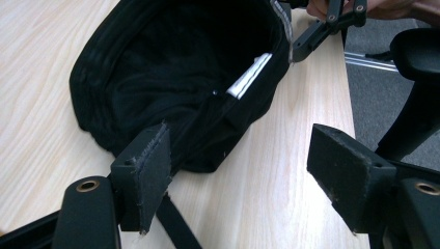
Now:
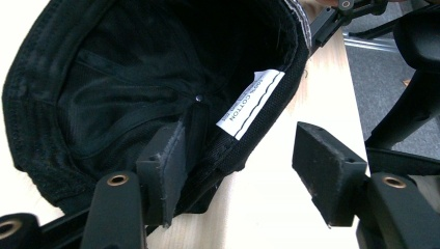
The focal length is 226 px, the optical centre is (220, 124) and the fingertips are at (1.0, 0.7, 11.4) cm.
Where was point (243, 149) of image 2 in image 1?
[244, 107]
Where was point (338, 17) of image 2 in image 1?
[327, 28]
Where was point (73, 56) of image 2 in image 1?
[120, 54]
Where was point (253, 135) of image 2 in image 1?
[250, 96]
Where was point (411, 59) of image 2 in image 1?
[405, 71]
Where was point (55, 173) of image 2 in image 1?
[105, 133]
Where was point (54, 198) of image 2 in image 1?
[106, 146]
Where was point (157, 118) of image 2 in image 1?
[181, 105]
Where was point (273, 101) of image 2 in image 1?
[265, 72]
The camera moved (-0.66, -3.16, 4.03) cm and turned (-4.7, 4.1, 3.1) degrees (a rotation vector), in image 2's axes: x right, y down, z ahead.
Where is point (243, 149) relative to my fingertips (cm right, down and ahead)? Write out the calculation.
Same point in image 1: (244, 107)
Lens distortion: small
Corrected for the turn = (244, 107) rotated by (4.7, -4.1, -3.1) degrees = (226, 87)
Disparity in y = 87 - 149 = -62 px
Pixels from centre = 87 - 124 = -37 px
Depth = (focal length * move down - pixels from centre * move ahead) / disparity = (226 * (-3.16) - (-37) * 4.03) / (-62) = (-714.16 - (-149.11)) / (-62) = -565.05 / (-62) = 9.1 cm
Right of the camera = (x - centre x) * depth / focal length = (243 - 220) * 9.1 / 226 = 0.9 cm
Down from the camera = (y - centre y) * depth / focal length = (149 - 124) * 9.1 / 226 = 1.0 cm
Offset = (right, down, depth) - fingertips = (0.9, 1.0, 9.1) - (1.0, 0.7, 11.4) = (-0.1, 0.3, -2.3) cm
Between the fingers? yes
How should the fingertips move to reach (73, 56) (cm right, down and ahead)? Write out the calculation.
Same point in image 1: (120, 54)
Lens distortion: small
Corrected for the turn = (120, 54) rotated by (4.7, -4.1, -3.1) degrees = (92, 37)
Disparity in x = 92 - 73 = 19 px
Pixels from centre = 92 - 220 = -128 px
Depth = (focal length * move right - pixels from centre * move ahead) / disparity = (226 * (-0.66) - (-128) * 4.03) / 19 = (-149.16 - (-515.84)) / 19 = 366.68 / 19 = 19.3 cm
Right of the camera: about -12.7 cm
Down from the camera: about -5.9 cm
Offset = (right, down, depth) - fingertips = (-12.7, -5.9, 19.3) - (1.0, 0.7, 11.4) = (-13.7, -6.6, 7.9) cm
Between the fingers? no
